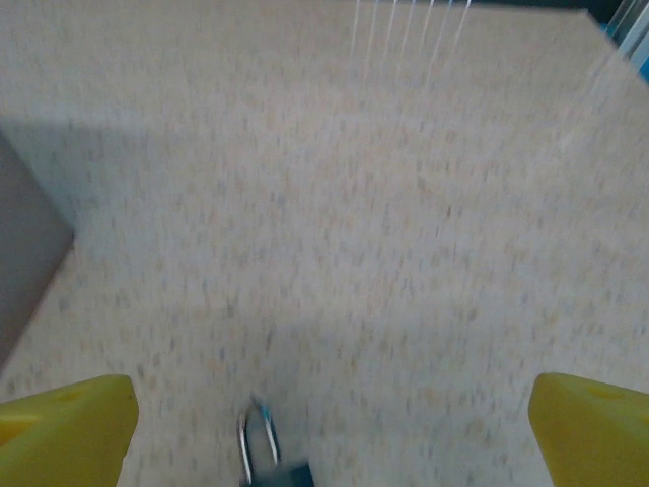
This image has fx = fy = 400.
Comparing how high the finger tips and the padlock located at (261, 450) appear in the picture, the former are higher.
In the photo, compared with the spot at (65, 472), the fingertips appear higher.
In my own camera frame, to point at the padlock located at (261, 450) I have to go down.
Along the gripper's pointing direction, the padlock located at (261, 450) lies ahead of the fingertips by 0.03 meters.
